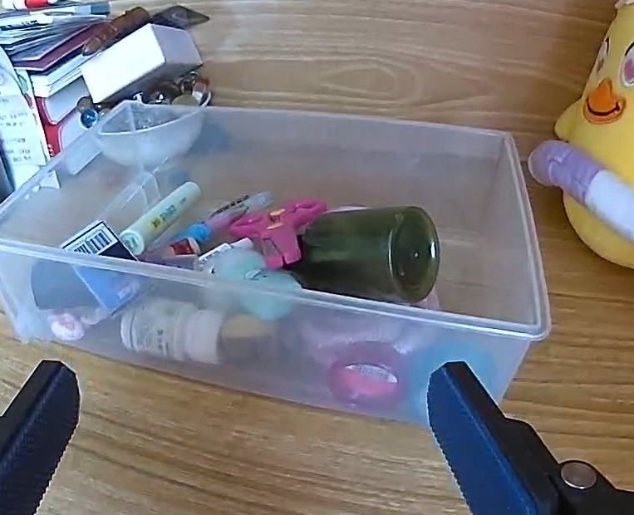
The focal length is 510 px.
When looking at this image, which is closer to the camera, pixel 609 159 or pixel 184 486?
pixel 184 486

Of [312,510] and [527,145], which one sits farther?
[527,145]

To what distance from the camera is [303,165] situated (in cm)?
32.5

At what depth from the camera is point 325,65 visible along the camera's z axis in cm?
39.4

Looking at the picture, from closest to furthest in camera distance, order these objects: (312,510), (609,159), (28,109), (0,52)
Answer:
(312,510) → (609,159) → (0,52) → (28,109)

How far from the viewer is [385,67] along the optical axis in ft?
1.264

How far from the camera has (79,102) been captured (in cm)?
37.2

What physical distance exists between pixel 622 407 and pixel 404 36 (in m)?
0.298

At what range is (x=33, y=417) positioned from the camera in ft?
0.269

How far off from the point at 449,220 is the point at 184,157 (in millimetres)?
184

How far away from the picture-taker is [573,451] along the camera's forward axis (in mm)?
206

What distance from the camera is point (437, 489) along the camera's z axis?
197mm

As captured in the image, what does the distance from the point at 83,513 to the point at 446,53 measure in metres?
0.380

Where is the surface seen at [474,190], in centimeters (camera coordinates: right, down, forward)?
(9.9, -4.1, 30.8)

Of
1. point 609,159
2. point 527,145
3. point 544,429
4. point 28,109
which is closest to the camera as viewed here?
point 544,429

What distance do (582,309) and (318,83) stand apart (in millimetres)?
265

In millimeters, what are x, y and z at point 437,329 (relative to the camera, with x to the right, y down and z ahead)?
(43, 25, 178)

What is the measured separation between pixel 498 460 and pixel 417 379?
0.120 m

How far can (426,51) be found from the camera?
1.211 feet

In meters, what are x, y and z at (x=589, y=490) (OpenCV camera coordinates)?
(0.046, 0.039, 0.071)

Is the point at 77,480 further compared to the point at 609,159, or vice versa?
the point at 609,159

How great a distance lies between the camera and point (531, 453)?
0.081 metres

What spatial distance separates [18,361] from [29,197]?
9.2 cm
